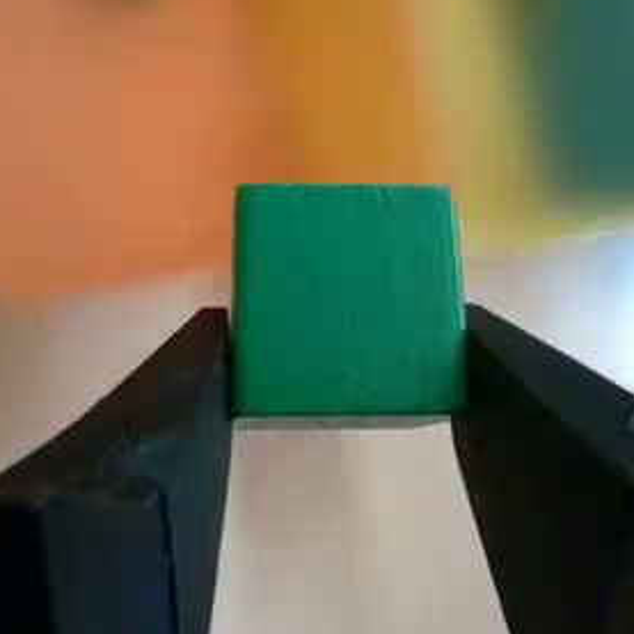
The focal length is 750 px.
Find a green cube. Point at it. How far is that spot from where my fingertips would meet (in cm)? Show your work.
Where the fingertips would meet: pixel (338, 356), depth ≈ 10.9 cm
Green cube: pixel (346, 262), depth ≈ 9.4 cm
Ahead = object depth − fingertip depth = 9.4 − 10.9 = -1.5 cm
Right of the fingertips ≈ 0.0 cm
Down from the fingertips ≈ -1.4 cm
Total distance = √(ahead² + right² + down²) = √((-1.5)² + 0.0² + (-1.4)²) = 2.1 cm
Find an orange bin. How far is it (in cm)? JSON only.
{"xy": [92, 101], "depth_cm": 21.2}
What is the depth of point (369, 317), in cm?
9.2
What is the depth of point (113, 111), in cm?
21.5
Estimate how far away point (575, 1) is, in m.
0.286
